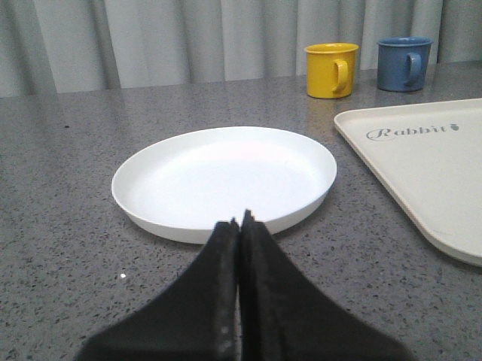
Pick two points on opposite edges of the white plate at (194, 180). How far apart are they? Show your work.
Actual size ≈ 17.3 cm
Edge pixels: (115, 199), (336, 167)
Apparent size = √((336 - 115)² + (199 - 167)²) = 223 px
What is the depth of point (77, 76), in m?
0.68
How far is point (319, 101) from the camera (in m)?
0.54
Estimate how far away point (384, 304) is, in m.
0.19
